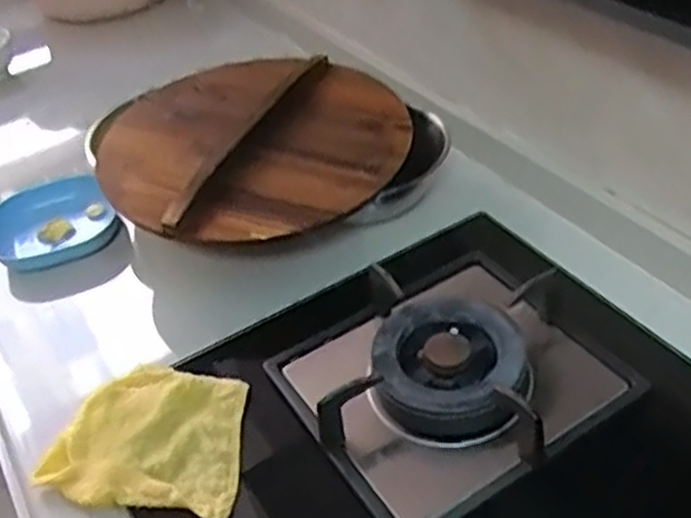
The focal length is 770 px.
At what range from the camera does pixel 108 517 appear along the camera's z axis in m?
0.614

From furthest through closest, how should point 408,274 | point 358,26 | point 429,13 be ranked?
1. point 358,26
2. point 429,13
3. point 408,274

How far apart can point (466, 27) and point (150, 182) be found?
15.31 inches

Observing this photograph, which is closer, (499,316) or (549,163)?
(499,316)

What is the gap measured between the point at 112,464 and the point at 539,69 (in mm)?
555

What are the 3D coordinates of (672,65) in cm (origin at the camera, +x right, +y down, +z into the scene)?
(27.2, -16.1, 63.1)

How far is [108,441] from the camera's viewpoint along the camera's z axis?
2.081ft

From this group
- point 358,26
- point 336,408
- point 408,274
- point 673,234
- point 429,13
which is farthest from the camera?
point 358,26

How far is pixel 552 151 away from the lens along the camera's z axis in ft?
2.658

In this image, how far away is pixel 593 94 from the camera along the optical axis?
2.389 feet

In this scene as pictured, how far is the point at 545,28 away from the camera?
2.470 feet

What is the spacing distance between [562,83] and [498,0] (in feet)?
0.379

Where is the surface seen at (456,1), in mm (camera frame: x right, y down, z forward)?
(124, -288, 855)

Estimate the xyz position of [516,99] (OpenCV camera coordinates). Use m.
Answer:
(0.189, -0.176, 0.845)

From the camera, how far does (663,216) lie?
712 mm

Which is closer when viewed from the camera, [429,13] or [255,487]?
[429,13]

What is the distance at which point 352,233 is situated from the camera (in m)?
0.871

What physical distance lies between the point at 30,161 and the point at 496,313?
178.4 cm

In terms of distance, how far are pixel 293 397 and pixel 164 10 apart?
1.090m

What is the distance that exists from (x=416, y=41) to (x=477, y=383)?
49.5cm

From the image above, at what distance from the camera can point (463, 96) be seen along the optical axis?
920mm

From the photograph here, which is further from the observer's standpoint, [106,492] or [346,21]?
[346,21]

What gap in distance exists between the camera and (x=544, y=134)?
81.6 centimetres
